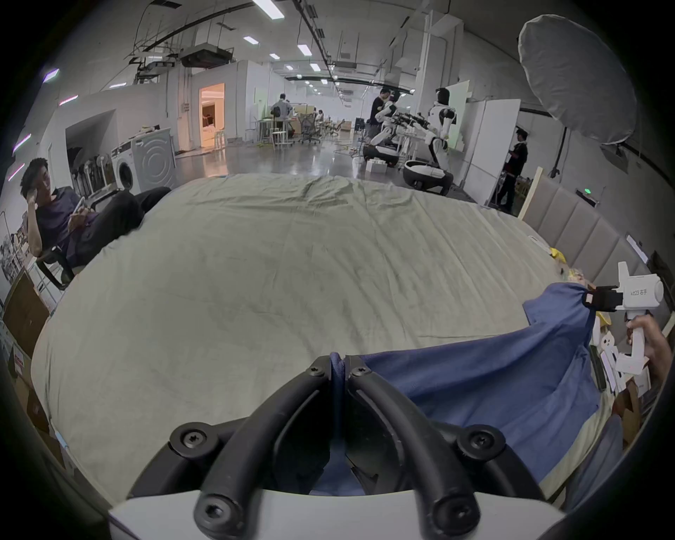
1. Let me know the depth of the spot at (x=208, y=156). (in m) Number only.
3.77
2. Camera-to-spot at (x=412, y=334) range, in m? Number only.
0.28
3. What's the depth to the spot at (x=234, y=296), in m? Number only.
0.29
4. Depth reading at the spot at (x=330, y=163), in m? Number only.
3.32
